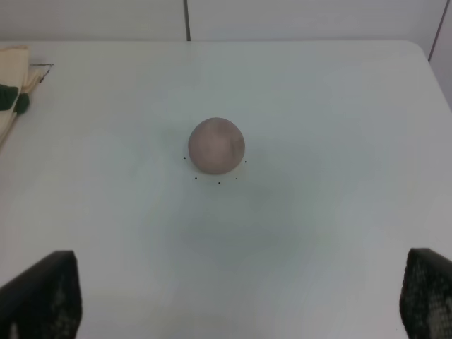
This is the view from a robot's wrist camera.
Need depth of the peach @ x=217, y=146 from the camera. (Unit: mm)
475 mm
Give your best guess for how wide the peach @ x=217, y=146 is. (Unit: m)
0.064 m
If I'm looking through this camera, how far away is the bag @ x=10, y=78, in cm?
62.1 cm
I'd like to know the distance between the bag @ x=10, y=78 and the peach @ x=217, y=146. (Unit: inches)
13.7 in
